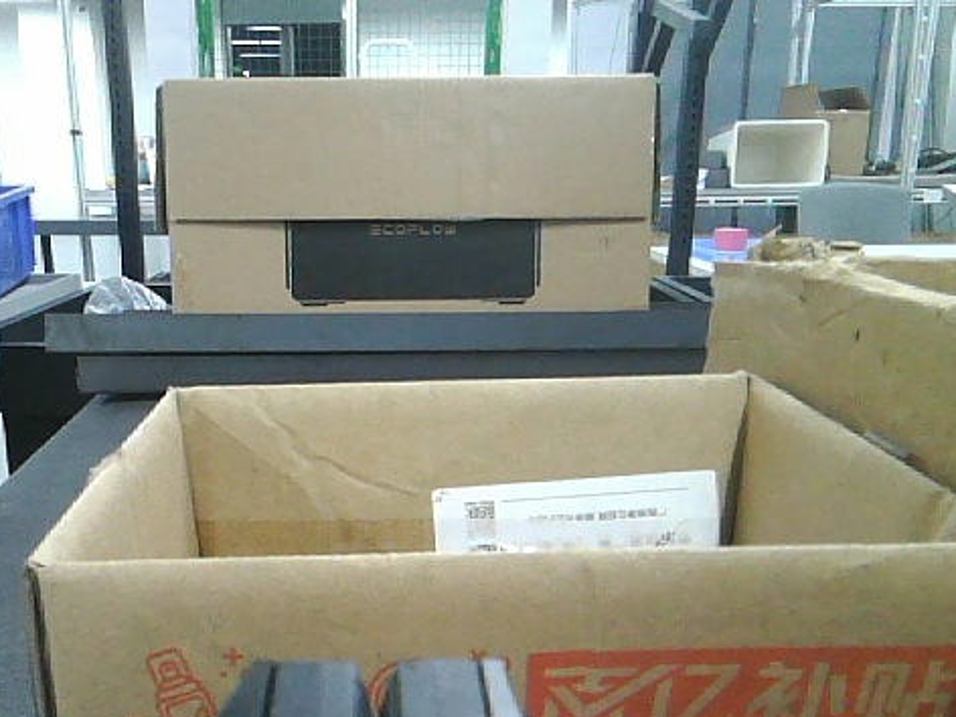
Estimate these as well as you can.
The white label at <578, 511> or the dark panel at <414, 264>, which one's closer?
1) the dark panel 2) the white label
2)
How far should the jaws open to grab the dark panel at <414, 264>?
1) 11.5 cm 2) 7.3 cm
2)
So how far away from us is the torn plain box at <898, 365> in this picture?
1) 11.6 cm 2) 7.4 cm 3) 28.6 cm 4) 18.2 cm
3)
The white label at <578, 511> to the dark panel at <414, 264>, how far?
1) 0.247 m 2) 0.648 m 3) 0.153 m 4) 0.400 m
2)
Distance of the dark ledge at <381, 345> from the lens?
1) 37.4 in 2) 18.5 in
1)
